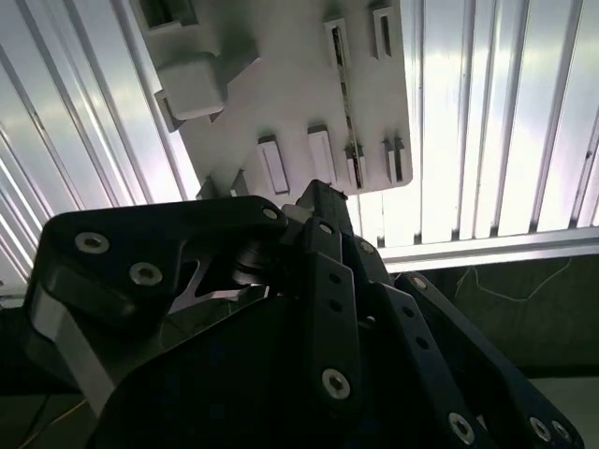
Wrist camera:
Q1. At what distance from the camera does the point at 526,120 appear in inches?
A1. ~13.0in

Q2. Range to the point at 319,72 in inches?
A2. ~12.2in

Q3. Relative to the camera, is the point at 254,80 farther off than the point at 541,302?
A3. No

